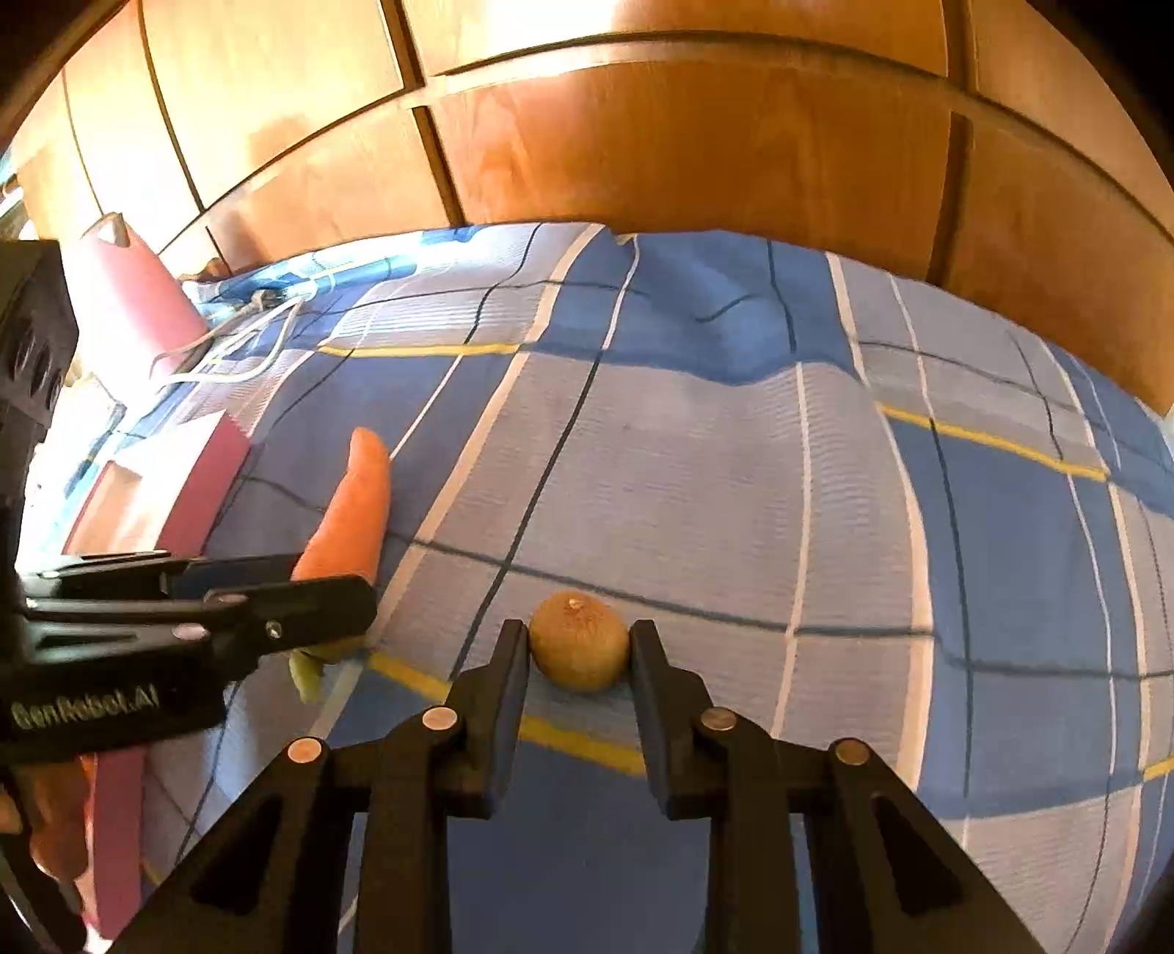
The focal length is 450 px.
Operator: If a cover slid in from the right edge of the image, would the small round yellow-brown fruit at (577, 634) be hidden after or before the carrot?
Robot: before
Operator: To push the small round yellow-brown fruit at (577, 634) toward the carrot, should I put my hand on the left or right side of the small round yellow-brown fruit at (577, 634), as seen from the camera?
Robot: right
